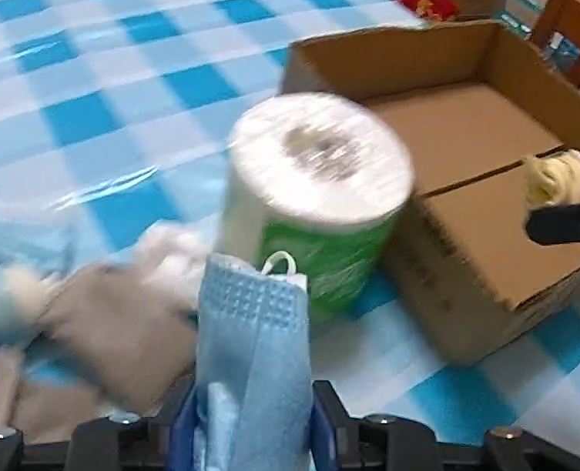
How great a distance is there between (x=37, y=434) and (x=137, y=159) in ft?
0.738

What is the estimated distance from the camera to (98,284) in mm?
303

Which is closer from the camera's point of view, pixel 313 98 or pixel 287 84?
pixel 313 98

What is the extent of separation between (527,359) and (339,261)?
162 millimetres

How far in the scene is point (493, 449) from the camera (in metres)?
0.088

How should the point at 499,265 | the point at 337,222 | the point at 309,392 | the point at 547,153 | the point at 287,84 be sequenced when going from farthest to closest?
the point at 547,153
the point at 287,84
the point at 499,265
the point at 337,222
the point at 309,392

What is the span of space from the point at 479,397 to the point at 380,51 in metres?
0.280

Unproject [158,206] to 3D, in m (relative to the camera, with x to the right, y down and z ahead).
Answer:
(-0.089, -0.020, 0.382)

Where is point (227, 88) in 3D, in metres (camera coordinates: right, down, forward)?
(-0.053, -0.127, 0.481)

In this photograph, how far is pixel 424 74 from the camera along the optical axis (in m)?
0.502

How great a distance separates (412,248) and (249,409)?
23.7 cm

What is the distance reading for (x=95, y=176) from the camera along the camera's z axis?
0.389 m

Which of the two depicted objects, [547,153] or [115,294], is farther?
[547,153]

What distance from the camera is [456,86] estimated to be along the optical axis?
53.0 cm

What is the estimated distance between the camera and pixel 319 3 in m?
0.621

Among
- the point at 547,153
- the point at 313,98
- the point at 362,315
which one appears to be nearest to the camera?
the point at 313,98

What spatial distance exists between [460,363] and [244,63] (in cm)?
32.7

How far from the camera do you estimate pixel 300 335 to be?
127 millimetres

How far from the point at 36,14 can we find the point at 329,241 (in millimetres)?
435

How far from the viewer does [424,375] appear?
0.334 meters

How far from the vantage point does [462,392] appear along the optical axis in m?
0.330

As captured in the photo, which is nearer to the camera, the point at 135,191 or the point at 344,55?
the point at 135,191

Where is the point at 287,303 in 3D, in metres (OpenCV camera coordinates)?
(0.000, 0.015, 0.127)
